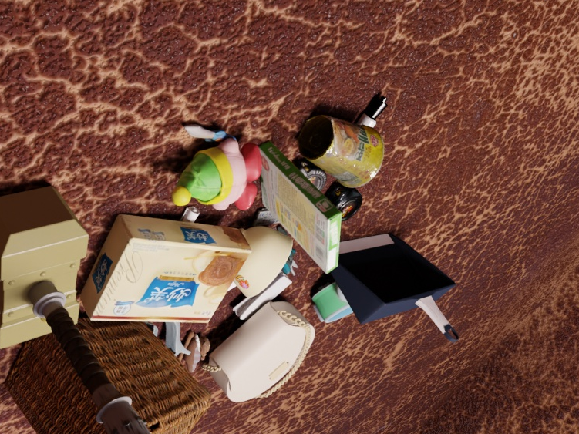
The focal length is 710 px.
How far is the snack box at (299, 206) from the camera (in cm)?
102.6
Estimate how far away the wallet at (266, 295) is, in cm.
130.3
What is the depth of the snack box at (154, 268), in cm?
101.9
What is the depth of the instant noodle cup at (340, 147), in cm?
106.0
